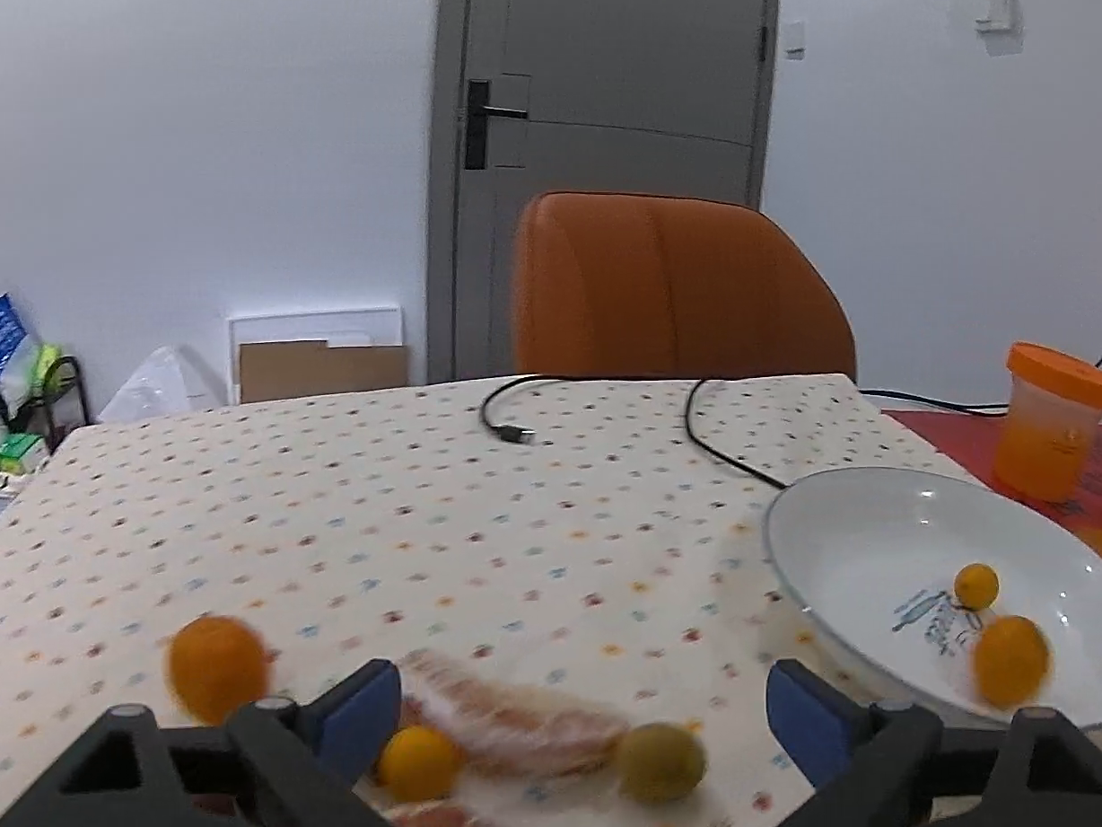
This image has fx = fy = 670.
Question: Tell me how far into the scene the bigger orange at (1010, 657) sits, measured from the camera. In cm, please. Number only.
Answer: 23.2

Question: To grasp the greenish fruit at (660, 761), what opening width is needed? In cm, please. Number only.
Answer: 2.9

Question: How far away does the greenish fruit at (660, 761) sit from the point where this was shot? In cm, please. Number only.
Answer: 19.9

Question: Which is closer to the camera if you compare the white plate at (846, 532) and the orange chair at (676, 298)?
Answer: white plate

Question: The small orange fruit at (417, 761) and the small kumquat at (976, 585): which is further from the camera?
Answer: small kumquat

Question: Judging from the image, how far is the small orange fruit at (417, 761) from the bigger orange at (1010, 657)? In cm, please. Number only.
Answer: 23.2

